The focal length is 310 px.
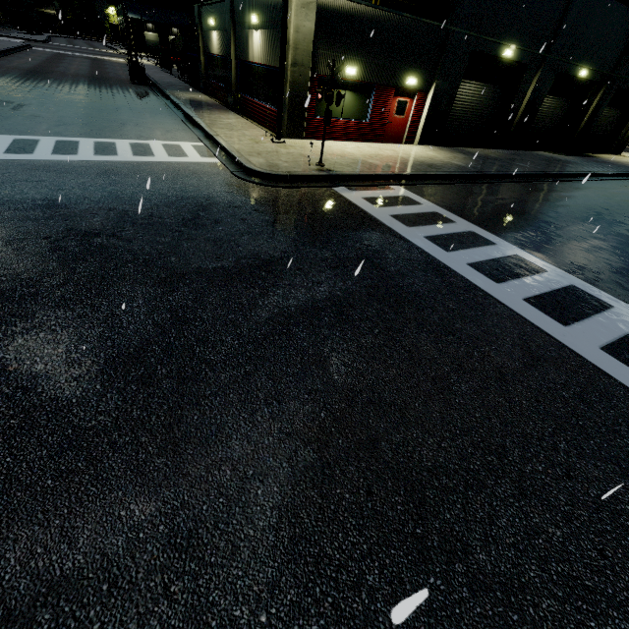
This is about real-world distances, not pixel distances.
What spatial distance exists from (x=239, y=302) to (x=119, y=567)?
3.30 meters

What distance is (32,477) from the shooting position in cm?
265

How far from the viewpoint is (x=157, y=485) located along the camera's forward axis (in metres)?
2.72

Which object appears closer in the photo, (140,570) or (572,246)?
(140,570)

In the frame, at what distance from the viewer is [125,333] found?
13.3 feet

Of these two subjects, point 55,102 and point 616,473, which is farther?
point 55,102

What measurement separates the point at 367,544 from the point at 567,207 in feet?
47.9

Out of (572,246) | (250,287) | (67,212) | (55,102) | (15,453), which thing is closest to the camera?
(15,453)

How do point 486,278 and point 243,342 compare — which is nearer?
point 243,342

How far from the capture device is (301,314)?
4.82m

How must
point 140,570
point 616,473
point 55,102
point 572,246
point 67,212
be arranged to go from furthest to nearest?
point 55,102
point 572,246
point 67,212
point 616,473
point 140,570

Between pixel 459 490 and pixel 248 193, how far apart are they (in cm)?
830

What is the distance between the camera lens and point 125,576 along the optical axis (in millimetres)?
2238

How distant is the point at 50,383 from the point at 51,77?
2955 cm

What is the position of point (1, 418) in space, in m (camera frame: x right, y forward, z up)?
(-2.98, 3.00, -0.99)

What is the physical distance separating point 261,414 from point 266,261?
10.8ft

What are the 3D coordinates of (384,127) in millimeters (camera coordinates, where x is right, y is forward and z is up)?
(3634, 16266, 9683)

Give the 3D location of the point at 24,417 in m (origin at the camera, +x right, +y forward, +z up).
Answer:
(-2.80, 3.04, -0.99)

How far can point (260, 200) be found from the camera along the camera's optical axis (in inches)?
331

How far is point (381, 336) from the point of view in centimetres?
467

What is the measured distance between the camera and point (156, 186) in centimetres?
825

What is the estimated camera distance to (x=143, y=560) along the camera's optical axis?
2318mm

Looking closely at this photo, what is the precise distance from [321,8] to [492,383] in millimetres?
15054
